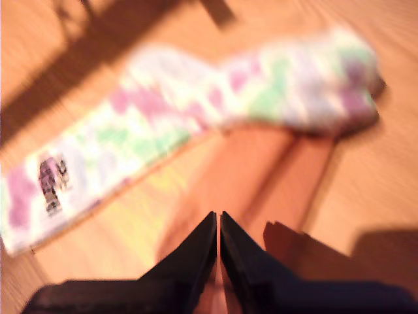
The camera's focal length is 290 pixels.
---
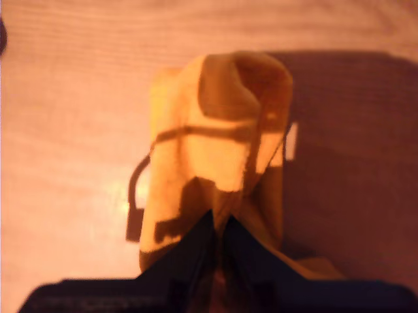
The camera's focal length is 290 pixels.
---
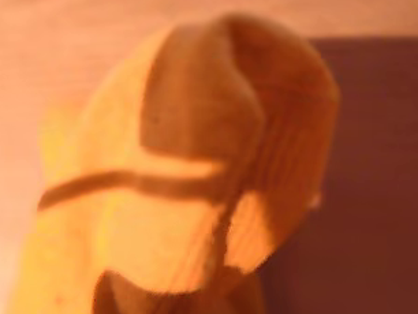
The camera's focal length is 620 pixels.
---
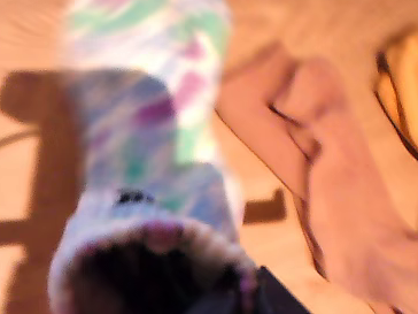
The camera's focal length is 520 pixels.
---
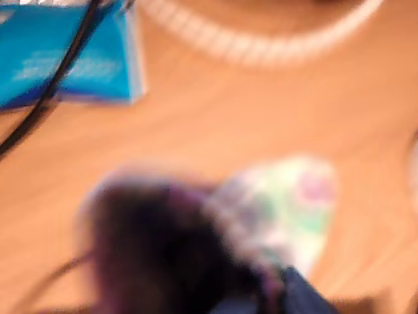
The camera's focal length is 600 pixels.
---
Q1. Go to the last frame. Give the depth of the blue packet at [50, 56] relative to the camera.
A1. 38.9 cm

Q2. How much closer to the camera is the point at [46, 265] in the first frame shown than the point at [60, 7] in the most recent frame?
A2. 19.3 cm

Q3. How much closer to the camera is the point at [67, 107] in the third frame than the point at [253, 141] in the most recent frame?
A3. 17.0 cm

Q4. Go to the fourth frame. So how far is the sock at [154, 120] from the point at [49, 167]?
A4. 7.4 cm

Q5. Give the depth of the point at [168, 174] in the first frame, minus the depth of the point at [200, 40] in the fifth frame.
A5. -21.2 cm

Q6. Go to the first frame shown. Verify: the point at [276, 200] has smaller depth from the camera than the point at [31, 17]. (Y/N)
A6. Y

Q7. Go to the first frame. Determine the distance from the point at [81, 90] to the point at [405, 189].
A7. 27.5 cm

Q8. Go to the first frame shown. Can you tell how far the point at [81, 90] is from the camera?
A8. 28.3 cm

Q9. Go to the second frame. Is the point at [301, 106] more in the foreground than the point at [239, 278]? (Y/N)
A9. N

